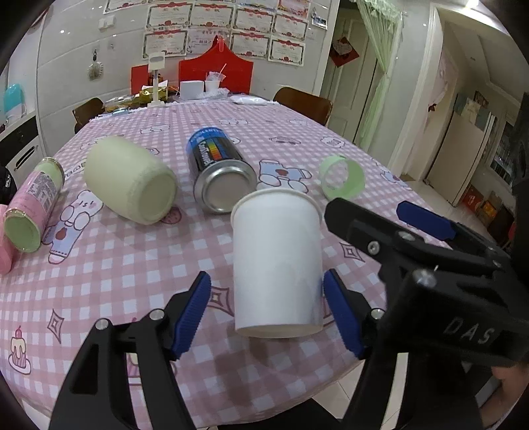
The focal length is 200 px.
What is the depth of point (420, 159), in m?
2.404
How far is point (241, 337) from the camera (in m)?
0.126
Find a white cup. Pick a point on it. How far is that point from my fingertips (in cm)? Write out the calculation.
Where the fingertips would meet: pixel (265, 274), depth ≈ 13.1 cm
White cup: pixel (277, 265), depth ≈ 10.9 cm
Ahead = object depth - fingertip depth = 10.9 - 13.1 = -2.2 cm
Right of the fingertips ≈ 0.6 cm
Down from the fingertips ≈ -1.1 cm
Total distance = sqrt(ahead^2 + right^2 + down^2) = sqrt((-2.2)^2 + 0.6^2 + (-1.1)^2) = 2.5 cm
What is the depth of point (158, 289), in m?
0.141
